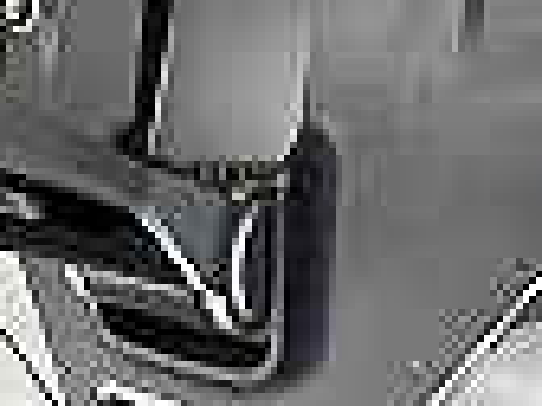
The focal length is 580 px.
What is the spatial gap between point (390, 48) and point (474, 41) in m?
0.063

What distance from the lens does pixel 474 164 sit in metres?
0.436

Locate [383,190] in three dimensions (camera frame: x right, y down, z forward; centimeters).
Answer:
(8.9, -1.0, 46.1)

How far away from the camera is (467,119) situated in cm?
43.9

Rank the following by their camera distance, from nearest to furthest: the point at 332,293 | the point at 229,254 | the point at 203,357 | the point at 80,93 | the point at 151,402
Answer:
1. the point at 229,254
2. the point at 332,293
3. the point at 203,357
4. the point at 151,402
5. the point at 80,93

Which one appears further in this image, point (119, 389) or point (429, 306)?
point (119, 389)

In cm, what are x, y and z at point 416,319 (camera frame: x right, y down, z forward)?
(11.0, 8.8, 44.6)

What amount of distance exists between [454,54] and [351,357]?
0.249 m

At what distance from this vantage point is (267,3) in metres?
0.571

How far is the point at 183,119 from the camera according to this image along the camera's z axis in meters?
0.604

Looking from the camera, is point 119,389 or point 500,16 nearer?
point 500,16

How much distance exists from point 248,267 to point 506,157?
20.5 cm

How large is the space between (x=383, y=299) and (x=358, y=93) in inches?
6.56

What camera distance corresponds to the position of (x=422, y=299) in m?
0.445

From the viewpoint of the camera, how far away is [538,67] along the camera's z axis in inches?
16.48

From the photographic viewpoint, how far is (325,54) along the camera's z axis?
490 millimetres

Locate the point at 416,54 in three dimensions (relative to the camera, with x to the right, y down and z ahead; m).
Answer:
(0.113, -0.116, 0.456)

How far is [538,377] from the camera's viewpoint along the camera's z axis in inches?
27.48

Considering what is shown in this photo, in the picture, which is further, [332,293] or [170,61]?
[170,61]

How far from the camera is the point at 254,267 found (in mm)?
444

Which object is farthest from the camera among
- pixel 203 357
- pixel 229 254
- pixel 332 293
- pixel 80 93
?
pixel 80 93

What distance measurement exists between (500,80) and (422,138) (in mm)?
68

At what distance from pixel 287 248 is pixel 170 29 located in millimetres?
295
